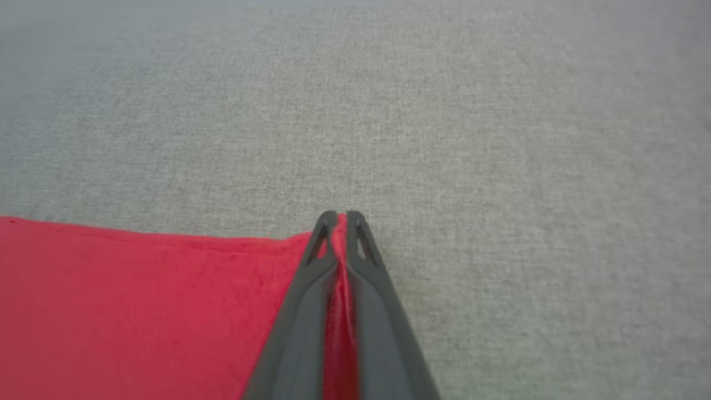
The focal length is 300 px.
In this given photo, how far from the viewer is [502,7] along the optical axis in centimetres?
18.7

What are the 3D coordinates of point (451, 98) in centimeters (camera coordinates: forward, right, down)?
(14.7, 4.6, -4.9)

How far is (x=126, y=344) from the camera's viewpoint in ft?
0.321

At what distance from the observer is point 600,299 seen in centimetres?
10.3

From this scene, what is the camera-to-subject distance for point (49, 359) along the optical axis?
0.314 feet

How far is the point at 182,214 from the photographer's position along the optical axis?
4.84 inches

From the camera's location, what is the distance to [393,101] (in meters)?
0.147

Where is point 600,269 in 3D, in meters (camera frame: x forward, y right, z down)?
(0.107, 0.088, 0.025)

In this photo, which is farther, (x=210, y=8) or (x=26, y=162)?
(x=210, y=8)

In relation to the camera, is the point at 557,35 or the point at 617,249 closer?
the point at 617,249

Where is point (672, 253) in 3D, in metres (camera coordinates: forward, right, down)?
(0.109, 0.117, 0.020)

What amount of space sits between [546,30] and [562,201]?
11.3cm

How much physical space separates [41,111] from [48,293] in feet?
0.414

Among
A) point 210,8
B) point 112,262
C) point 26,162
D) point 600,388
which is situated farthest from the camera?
point 210,8

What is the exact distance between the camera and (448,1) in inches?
7.60

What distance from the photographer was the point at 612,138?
0.436ft

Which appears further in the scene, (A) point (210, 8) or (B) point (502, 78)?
(A) point (210, 8)

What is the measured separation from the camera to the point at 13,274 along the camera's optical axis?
0.110m

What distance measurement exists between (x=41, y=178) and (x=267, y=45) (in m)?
0.138

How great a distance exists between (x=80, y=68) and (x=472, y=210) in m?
0.251

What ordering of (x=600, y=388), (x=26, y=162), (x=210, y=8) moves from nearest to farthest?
(x=600, y=388)
(x=26, y=162)
(x=210, y=8)

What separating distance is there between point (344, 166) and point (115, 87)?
0.151m

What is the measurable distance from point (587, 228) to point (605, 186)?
0.074ft
